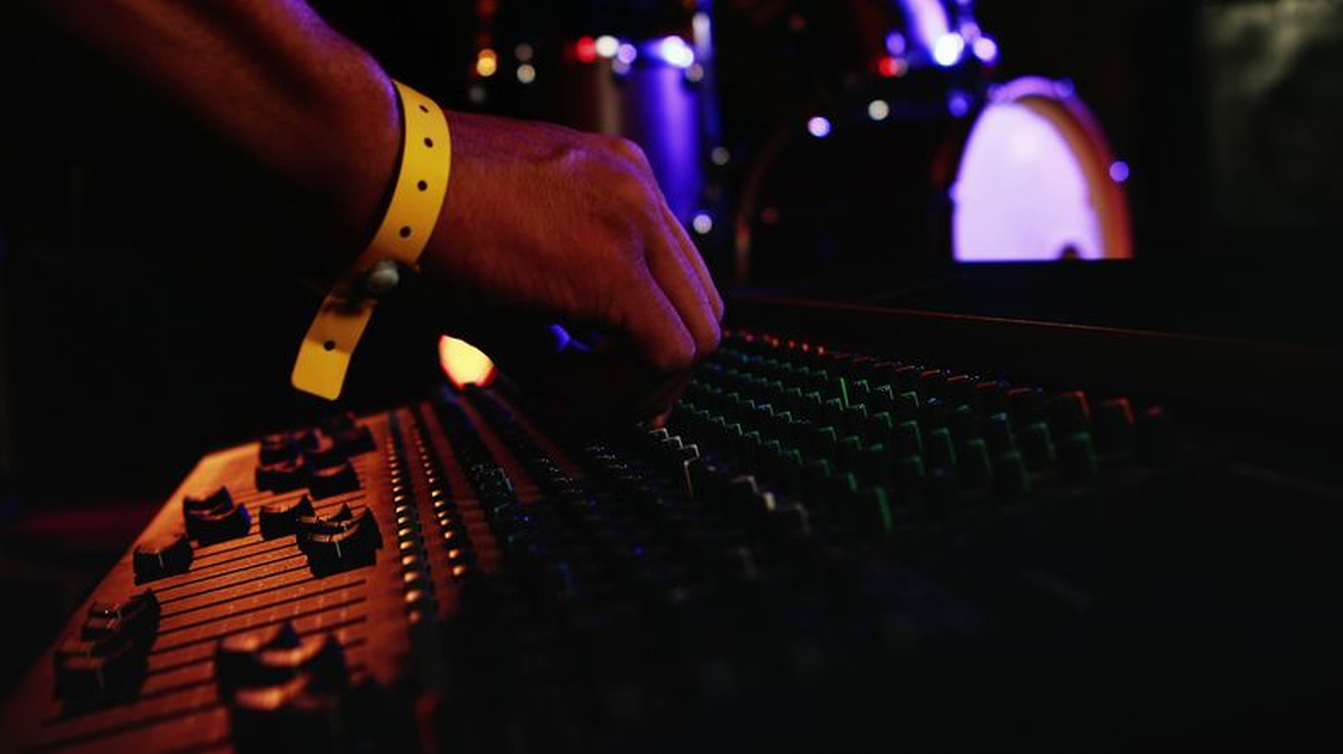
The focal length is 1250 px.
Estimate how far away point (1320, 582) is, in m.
0.44
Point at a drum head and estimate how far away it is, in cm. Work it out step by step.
Location: (1037, 181)
Endpoints: (998, 87), (1068, 256)
Span in the image = √((1068 - 998)² + (256 - 87)²) = 183 px
Real span ≈ 29.6 cm
Distance = focal length × real span / span in the image = 1250 × 29.6 / 183 = 202.2 cm
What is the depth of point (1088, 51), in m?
2.88
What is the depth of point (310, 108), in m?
0.60
